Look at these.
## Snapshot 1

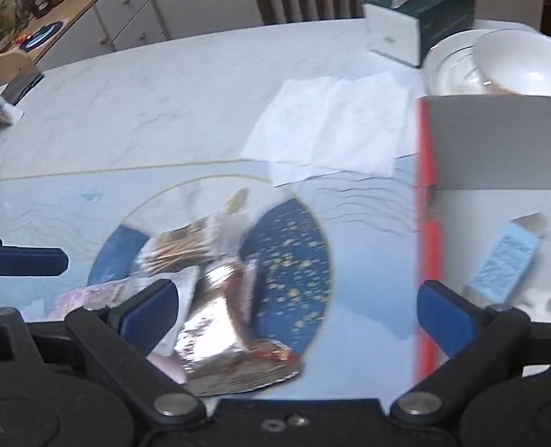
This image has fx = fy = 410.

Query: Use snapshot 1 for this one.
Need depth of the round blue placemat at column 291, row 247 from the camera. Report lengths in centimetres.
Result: The round blue placemat at column 291, row 247 lies at roughly 36.2 cm from the camera.
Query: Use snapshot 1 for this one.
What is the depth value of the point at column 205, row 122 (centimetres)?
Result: The camera is separated from the point at column 205, row 122 by 49.6 cm.
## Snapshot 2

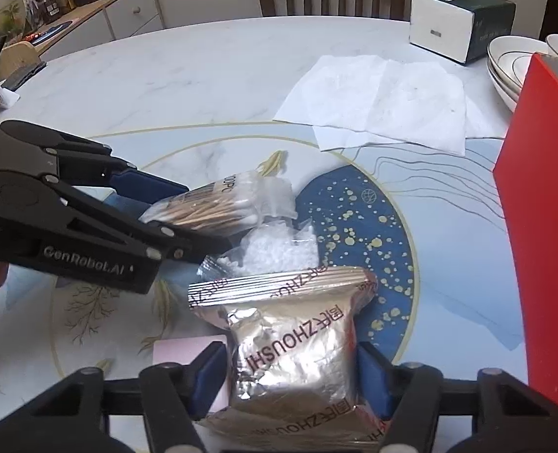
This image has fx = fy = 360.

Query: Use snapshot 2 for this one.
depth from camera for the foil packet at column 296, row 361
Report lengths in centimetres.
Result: The camera is separated from the foil packet at column 296, row 361 by 12.4 cm.
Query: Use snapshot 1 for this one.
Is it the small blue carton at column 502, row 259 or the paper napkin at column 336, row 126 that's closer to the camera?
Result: Of the small blue carton at column 502, row 259 and the paper napkin at column 336, row 126, the camera is closer to the small blue carton.
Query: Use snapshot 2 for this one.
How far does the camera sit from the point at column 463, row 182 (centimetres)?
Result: The distance from the camera to the point at column 463, row 182 is 24.4 cm.
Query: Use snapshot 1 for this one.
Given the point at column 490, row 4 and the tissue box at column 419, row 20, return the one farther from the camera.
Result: Comparing the point at column 490, row 4 with the tissue box at column 419, row 20, the object at greater depth is the point at column 490, row 4.
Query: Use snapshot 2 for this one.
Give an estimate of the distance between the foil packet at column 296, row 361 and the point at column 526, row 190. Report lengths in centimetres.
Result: The distance of the foil packet at column 296, row 361 from the point at column 526, row 190 is about 17.5 cm.
